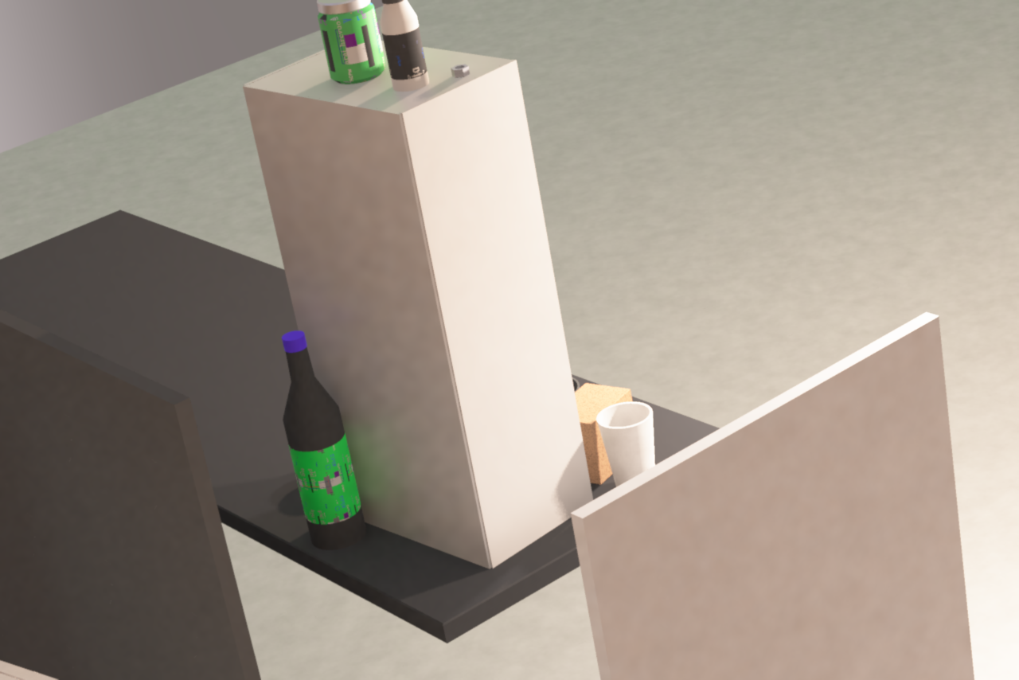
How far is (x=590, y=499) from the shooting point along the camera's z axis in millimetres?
3012

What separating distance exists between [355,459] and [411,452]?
13.3 cm

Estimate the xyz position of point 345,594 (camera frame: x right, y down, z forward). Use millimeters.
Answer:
(-322, 501, 4450)

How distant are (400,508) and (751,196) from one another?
3.150 metres

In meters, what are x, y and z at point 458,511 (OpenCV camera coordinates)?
(-0.065, 0.220, 2.901)

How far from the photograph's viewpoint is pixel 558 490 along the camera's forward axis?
296.4cm

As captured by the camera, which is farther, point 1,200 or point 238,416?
point 1,200

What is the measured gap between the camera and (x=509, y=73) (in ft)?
9.048

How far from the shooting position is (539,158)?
6.526m

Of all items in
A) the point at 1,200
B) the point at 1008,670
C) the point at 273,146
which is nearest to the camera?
the point at 273,146

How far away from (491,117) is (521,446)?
43.5 centimetres

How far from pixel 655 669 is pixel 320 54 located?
0.926m

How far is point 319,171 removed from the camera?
9.228ft

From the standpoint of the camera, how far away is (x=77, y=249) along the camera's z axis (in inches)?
166.95

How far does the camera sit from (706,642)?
2601 millimetres

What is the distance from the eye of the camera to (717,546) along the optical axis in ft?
8.453

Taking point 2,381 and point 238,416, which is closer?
point 2,381
